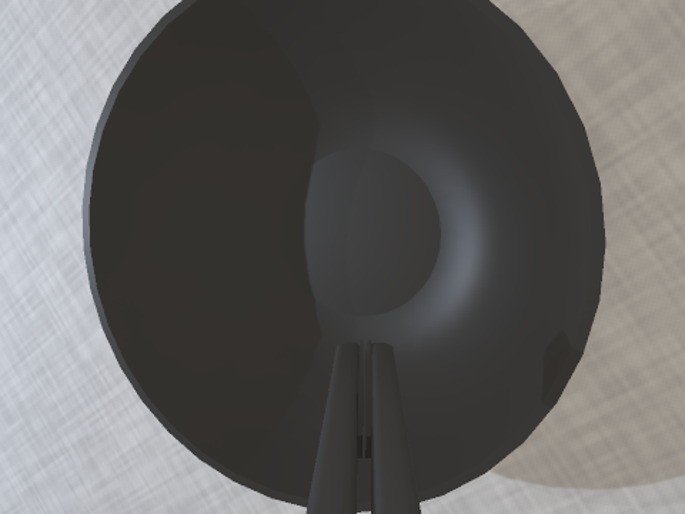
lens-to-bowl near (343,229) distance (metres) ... 0.194
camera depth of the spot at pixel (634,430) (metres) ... 0.169
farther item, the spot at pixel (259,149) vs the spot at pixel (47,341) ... spot at pixel (47,341)
